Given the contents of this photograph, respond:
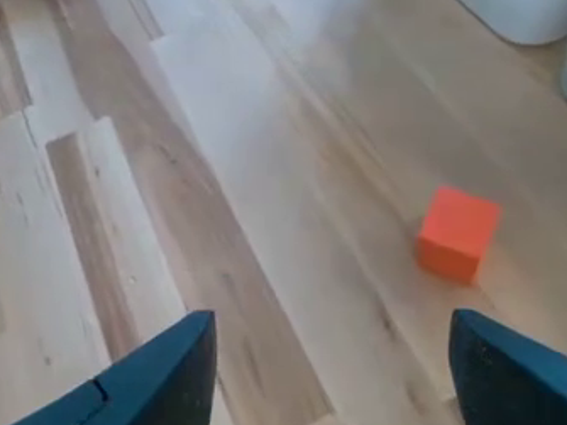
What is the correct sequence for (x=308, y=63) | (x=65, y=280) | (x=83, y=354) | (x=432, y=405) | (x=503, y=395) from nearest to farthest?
(x=503, y=395), (x=432, y=405), (x=83, y=354), (x=65, y=280), (x=308, y=63)

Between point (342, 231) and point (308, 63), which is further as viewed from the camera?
point (308, 63)

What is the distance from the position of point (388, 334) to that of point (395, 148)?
108 millimetres

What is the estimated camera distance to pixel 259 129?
0.33 m

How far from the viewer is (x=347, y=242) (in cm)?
28.1

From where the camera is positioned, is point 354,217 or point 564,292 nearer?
point 564,292

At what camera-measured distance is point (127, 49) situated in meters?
0.39

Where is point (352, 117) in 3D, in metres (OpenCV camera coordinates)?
(0.040, -0.055, 0.323)

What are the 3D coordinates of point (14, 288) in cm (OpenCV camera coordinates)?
(-14.8, 4.2, 30.1)

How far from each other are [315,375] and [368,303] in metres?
0.04

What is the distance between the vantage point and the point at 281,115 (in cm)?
33.3

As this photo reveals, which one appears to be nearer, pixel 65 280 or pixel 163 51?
pixel 65 280

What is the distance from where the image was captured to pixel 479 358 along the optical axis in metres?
0.09

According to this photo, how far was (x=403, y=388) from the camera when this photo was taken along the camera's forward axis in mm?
239

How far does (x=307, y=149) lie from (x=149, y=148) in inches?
3.83

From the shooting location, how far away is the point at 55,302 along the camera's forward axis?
0.29m

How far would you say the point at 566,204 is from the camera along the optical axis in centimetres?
27.2

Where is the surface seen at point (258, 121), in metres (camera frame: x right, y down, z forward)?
(-0.015, -0.055, 0.334)

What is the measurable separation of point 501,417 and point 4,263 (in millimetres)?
298

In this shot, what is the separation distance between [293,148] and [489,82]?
120mm

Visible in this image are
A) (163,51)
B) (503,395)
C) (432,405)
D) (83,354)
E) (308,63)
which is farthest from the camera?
(163,51)

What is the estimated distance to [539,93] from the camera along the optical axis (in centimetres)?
31.0

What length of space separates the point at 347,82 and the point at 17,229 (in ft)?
0.70
